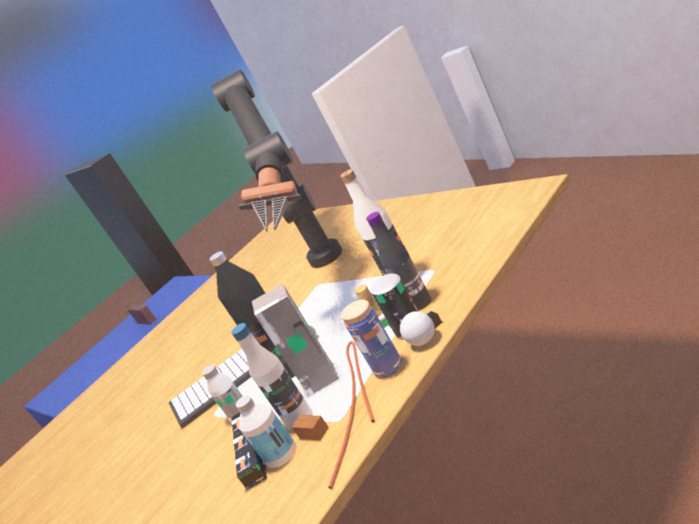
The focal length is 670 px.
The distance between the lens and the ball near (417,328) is 128 cm.
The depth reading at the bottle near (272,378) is 123 cm.
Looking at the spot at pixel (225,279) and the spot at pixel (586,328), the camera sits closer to the spot at pixel (225,279).
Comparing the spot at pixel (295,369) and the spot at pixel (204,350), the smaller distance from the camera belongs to the spot at pixel (295,369).
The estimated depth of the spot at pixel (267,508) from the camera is 113 cm.
